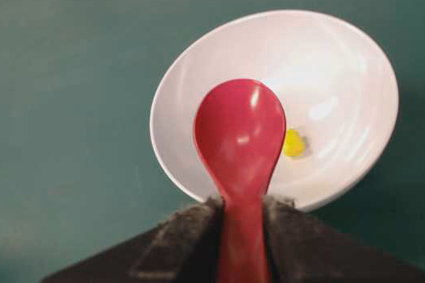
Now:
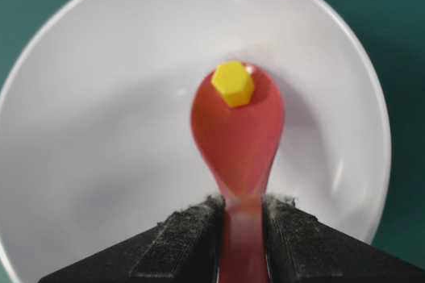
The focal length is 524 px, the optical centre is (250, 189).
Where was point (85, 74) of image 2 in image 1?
[211, 71]
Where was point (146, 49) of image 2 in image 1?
[249, 64]
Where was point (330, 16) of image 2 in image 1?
[365, 38]
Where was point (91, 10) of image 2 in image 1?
[224, 33]
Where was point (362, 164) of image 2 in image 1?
[377, 121]
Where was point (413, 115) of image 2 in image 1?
[413, 125]
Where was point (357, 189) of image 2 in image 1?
[373, 135]
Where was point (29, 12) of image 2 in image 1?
[168, 54]
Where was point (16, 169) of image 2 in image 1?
[165, 109]
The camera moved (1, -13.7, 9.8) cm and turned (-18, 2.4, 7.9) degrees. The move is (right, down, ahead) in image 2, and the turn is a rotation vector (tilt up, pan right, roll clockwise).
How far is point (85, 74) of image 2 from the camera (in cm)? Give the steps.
Match in image 1: (211, 71)
Lens distortion: small
Corrected for the turn = (211, 71) rotated by (18, -2.4, -7.9) degrees = (152, -113)
Disparity in y = -113 - 74 = -187 px
Pixels from centre = -113 - 189 = -302 px
Depth = (focal length × move down - pixels from centre × move ahead) / disparity = (524 × (-13.7) - (-302) × 9.8) / (-187) = (-7178.8 - (-2959.6)) / (-187) = -4219.2 / (-187) = 22.6 cm
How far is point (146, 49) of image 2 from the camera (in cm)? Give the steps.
Match in image 1: (249, 64)
Lens distortion: small
Corrected for the turn = (249, 64) rotated by (18, -2.4, -7.9) degrees = (193, -128)
Disparity in y = -128 - 49 = -177 px
Pixels from centre = -128 - 189 = -317 px
Depth = (focal length × move down - pixels from centre × move ahead) / disparity = (524 × (-13.7) - (-317) × 9.8) / (-177) = (-7178.8 - (-3106.6)) / (-177) = -4072.2 / (-177) = 23.0 cm
